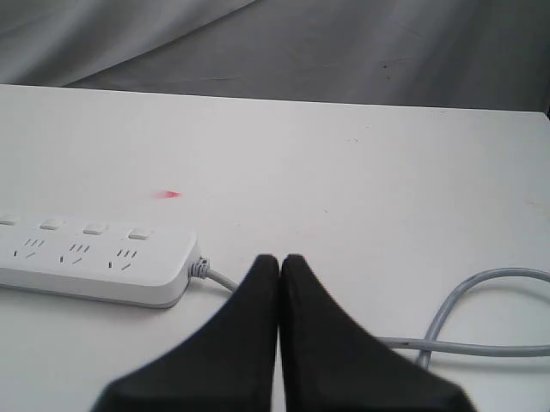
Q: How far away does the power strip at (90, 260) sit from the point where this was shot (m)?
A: Its depth is about 0.343 m.
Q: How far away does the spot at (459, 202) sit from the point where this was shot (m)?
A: Its depth is about 0.455 m.
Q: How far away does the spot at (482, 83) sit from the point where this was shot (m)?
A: Its depth is about 1.155 m.
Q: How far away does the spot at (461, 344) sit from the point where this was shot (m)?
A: Its depth is about 0.302 m.
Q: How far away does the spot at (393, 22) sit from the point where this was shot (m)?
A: Its depth is about 1.110 m.
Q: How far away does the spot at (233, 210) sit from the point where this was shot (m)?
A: Its depth is about 0.446 m.
